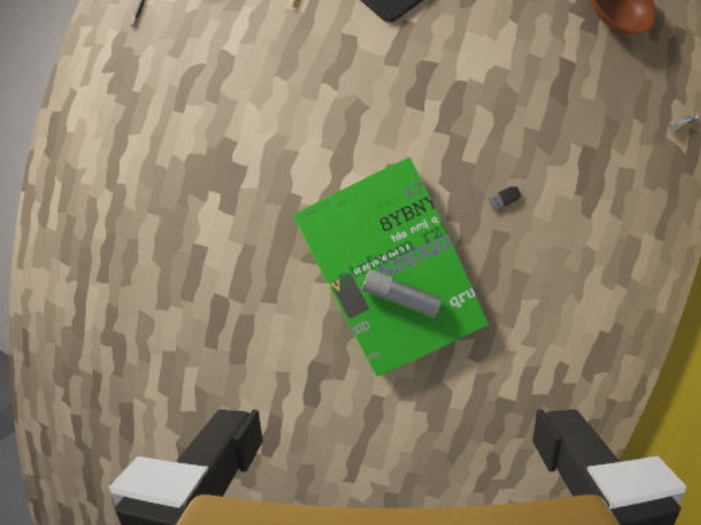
Question: Checking: how far is the bowl at column 622, row 2 from my camera right now? Give it in millimeters.
Answer: 350 mm

Question: Work out how far the battery at column 402, row 293 is from the camera's viewpoint. Give it in millimeters.
Answer: 365 mm

Question: Please tell me the depth of the bolt at column 677, row 125 as seen from the camera. Give it in millimeters.
Answer: 353 mm

